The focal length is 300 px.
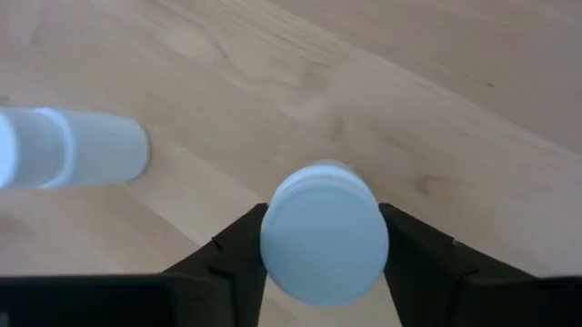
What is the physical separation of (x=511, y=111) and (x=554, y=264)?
0.073 metres

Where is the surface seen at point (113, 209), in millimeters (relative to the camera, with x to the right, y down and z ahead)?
(-124, 31, 203)

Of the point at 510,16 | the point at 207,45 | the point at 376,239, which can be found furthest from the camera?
the point at 207,45

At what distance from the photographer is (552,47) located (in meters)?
0.131

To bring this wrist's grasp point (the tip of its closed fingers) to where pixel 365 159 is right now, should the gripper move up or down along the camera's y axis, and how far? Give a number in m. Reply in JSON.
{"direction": "up", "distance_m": 0.021}

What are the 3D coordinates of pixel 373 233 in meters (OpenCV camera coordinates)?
(0.022, 0.019, 0.079)

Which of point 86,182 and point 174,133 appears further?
point 174,133

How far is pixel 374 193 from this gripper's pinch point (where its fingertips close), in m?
0.056

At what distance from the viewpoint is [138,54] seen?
19.4 cm

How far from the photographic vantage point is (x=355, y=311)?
6.27 inches

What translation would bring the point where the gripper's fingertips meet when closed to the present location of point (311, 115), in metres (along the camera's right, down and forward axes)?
(0.000, -0.046, 0.054)

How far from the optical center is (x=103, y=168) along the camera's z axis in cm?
15.5

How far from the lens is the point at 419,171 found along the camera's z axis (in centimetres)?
14.8

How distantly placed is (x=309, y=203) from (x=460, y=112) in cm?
10.5

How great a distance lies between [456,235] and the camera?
0.144 meters

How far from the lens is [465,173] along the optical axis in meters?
0.142

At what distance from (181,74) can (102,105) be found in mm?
66

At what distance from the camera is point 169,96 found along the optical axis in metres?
0.188

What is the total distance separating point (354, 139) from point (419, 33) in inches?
2.44

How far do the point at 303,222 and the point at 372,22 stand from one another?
122mm

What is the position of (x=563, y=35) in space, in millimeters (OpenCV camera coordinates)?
(121, -57, 130)

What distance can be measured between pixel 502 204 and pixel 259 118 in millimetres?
131

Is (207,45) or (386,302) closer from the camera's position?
(386,302)

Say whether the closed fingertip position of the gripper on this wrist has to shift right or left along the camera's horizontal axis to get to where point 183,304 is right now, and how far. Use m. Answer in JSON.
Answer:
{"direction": "left", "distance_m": 0.025}

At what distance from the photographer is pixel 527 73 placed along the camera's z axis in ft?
0.440

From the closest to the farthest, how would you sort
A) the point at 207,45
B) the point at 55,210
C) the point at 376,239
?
the point at 376,239 → the point at 207,45 → the point at 55,210

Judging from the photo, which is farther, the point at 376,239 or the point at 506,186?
the point at 506,186
